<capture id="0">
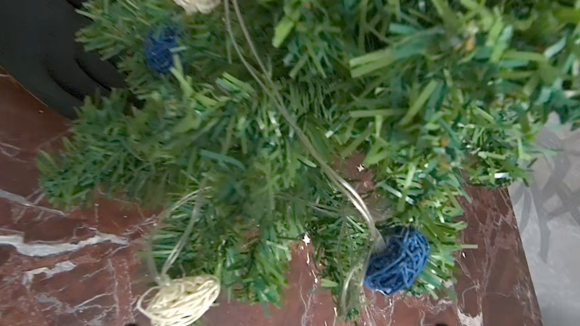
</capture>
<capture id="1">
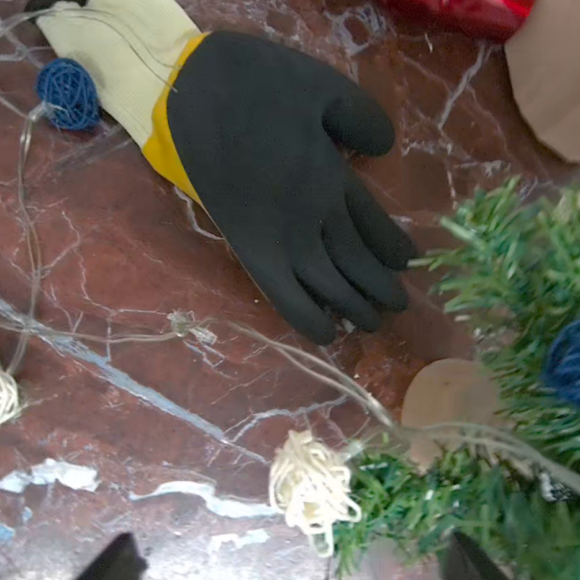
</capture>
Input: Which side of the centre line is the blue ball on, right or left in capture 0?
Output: right
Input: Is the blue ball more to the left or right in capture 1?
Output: left
